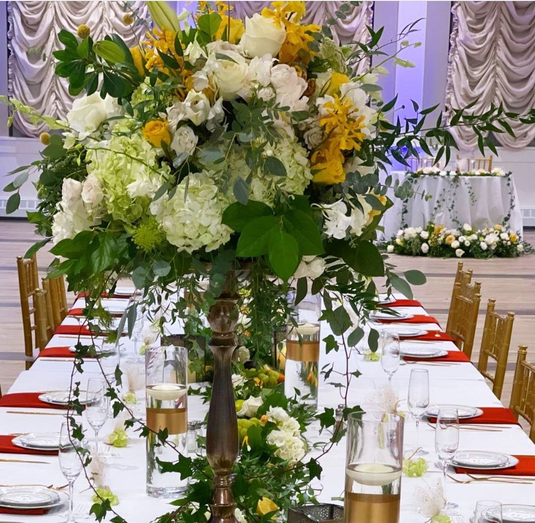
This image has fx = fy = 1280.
Q: Looking at this photo, what's the depth of the white dinner plate near [483, 460]? Round it.
A: 348 cm.
Q: Estimate depth: the wine glass near [447, 441]. Round it.
A: 325 cm.
Q: Calculate the distance from the red cloth napkin near [490, 416] to the glass cylinder vase near [166, 417]. Round it.
A: 120 cm.
Q: As seen in the photo, which lies farther from the camera: the glass cylinder vase near [166, 417] or the red cloth napkin near [490, 416]?
A: The red cloth napkin.
Q: Depth of the point at [242, 311] from the viewer? Round it.
A: 267 cm.
Q: distance camera the point at [276, 240]
Round it.
A: 241 cm.
Q: How far into the scene is the point at [161, 85], counting from the camera? Round it.
A: 249 cm.
